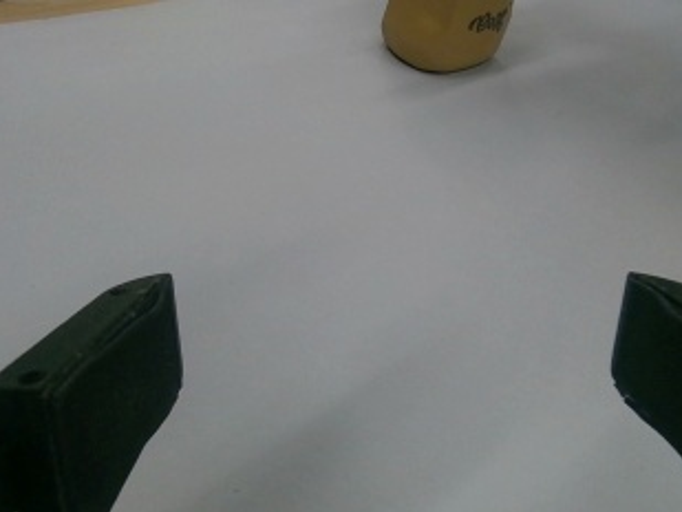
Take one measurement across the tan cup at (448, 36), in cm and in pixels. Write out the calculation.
Physical span ≈ 7.6 cm
Edge pixels: (385, 36), (502, 36)
Span in pixels = 502 - 385 = 117 px
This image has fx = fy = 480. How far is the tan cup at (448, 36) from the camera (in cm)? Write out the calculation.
Depth = focal length · physical span / span in pixels = 480 · 7.6 / 117 = 31.2 cm
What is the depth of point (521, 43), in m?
0.37
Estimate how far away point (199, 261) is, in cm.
19.0
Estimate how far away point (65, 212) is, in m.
0.20
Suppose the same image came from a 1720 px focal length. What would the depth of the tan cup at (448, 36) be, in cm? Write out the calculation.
Depth = focal length · physical span / span in pixels = 1720 · 7.6 / 117 = 111.7 cm
